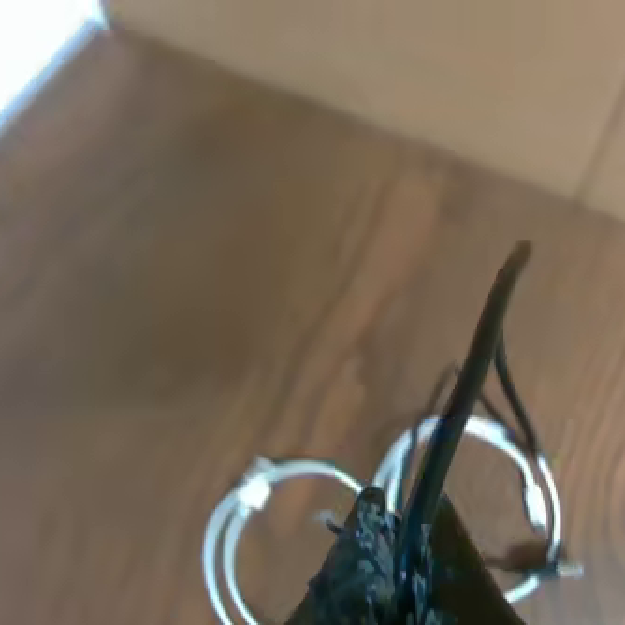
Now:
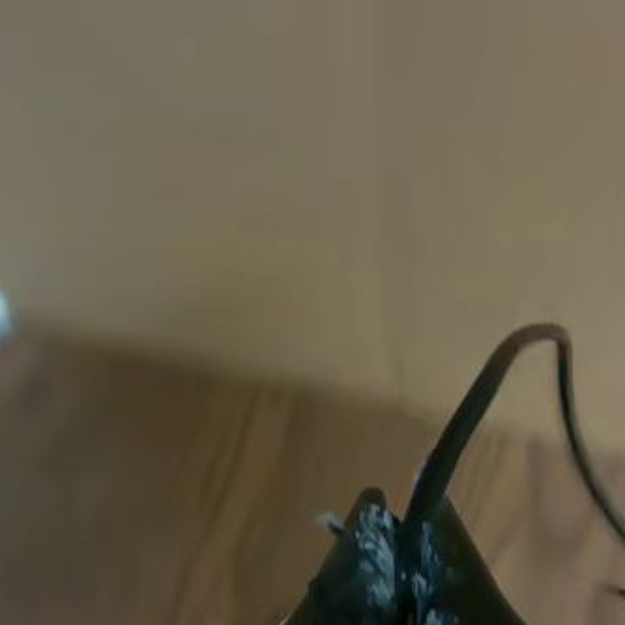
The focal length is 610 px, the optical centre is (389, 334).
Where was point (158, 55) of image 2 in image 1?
out of view
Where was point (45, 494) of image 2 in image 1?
[146, 232]
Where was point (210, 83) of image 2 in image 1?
out of view
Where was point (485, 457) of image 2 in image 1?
out of view
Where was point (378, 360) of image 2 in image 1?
[584, 131]
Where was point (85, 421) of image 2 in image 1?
[193, 156]
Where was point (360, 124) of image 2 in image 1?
out of view
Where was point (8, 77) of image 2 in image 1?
out of view
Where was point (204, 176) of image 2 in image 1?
out of view
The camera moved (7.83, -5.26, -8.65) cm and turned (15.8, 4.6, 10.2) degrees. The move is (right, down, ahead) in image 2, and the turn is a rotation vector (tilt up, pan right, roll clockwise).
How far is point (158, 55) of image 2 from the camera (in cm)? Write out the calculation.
Match in image 1: out of view, so can't triangulate
Depth by eye ≈ 30.7 cm
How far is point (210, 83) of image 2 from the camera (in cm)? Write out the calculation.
Match in image 1: out of view, so can't triangulate
Depth by eye ≈ 31.1 cm
